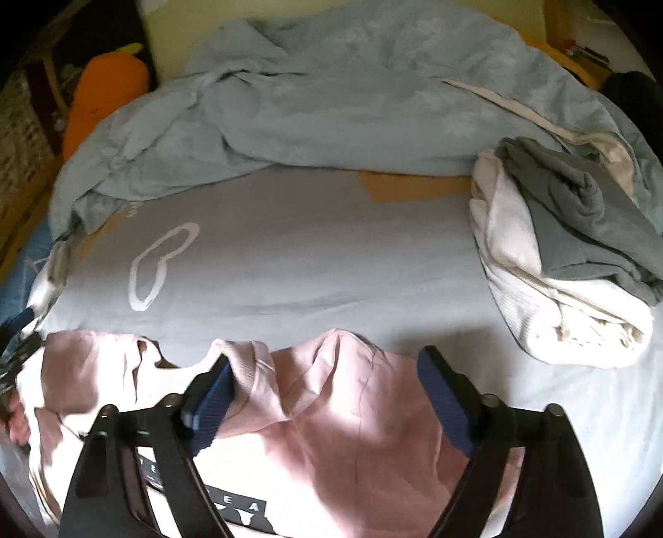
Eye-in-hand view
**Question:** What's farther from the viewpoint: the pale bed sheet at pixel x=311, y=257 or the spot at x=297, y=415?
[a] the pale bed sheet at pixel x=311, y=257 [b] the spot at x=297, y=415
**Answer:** [a]

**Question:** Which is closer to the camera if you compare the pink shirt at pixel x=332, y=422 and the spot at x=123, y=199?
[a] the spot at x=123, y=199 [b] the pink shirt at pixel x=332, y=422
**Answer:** [b]

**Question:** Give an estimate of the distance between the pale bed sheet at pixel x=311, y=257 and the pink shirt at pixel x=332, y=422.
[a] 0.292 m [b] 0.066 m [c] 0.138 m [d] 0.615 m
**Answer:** [c]

